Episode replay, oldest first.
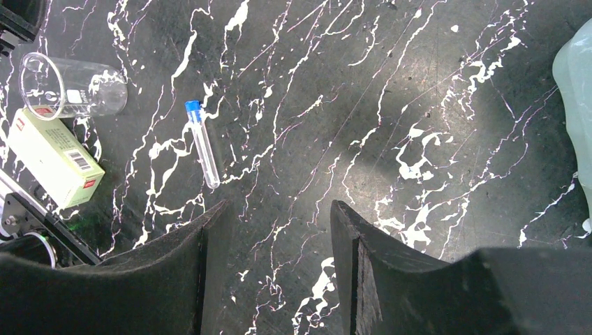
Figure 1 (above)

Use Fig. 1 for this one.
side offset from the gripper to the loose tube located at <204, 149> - left 8 centimetres
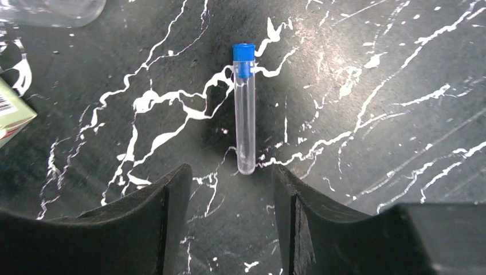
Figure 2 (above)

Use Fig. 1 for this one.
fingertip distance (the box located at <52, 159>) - 32 centimetres
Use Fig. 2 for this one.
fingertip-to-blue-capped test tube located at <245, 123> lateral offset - right 1 centimetre
